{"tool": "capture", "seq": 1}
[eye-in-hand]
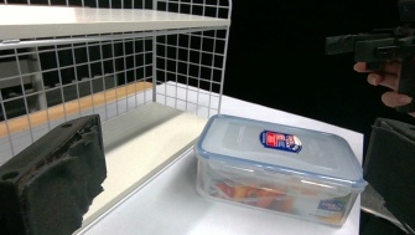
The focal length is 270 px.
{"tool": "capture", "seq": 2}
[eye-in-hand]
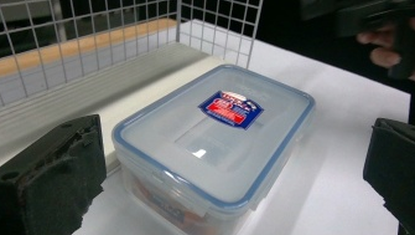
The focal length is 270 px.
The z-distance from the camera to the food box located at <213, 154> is 21 centimeters.
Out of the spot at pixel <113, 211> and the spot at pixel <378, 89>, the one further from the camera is the spot at pixel <378, 89>.
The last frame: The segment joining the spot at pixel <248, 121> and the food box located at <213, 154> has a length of 5 centimeters.
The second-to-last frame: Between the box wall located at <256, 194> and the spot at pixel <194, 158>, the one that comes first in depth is the box wall located at <256, 194>.
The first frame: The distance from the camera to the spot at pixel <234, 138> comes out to 34 centimeters.
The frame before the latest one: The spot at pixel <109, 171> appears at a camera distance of 34 centimeters.
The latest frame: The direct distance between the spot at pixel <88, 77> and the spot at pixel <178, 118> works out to 21 centimeters.
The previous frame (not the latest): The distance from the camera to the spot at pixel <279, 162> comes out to 30 centimeters.
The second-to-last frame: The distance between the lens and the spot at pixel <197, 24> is 37 centimeters.
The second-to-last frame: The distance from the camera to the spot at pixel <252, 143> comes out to 34 centimeters.
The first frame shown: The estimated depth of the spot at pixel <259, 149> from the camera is 32 centimeters.
